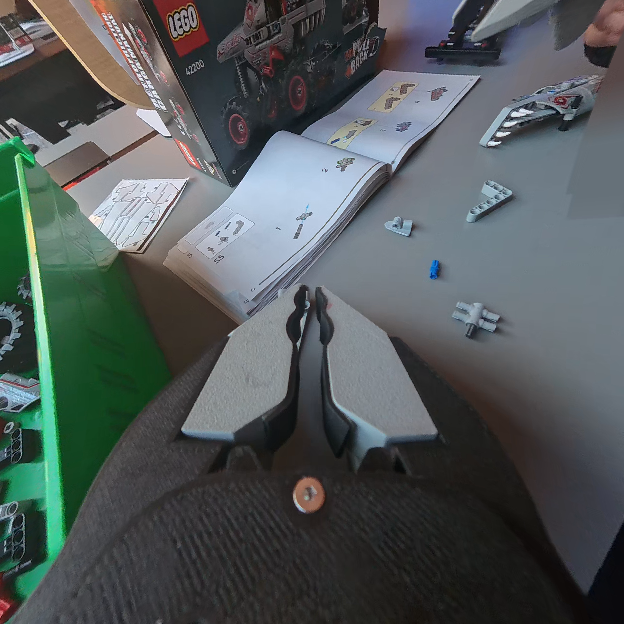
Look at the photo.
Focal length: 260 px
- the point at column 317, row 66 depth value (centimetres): 28.7
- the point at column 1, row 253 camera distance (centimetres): 22.0
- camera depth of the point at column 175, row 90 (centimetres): 22.1
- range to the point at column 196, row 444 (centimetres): 6.2
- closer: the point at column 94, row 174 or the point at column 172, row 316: point at column 172, row 316
